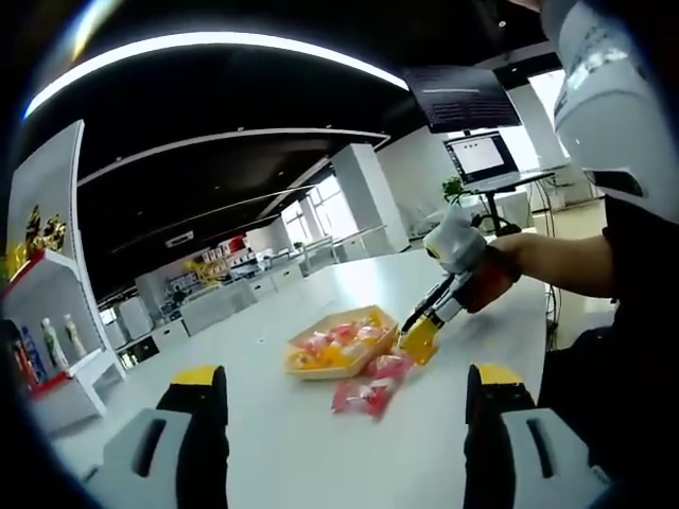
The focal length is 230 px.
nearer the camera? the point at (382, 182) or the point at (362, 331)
point at (362, 331)
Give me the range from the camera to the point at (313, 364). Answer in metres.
0.3
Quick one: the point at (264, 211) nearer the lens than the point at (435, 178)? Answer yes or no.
No.
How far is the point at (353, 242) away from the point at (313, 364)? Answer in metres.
3.1
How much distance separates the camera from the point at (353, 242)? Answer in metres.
3.4
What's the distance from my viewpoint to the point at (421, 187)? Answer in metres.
4.5
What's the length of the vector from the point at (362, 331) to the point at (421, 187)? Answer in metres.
4.8
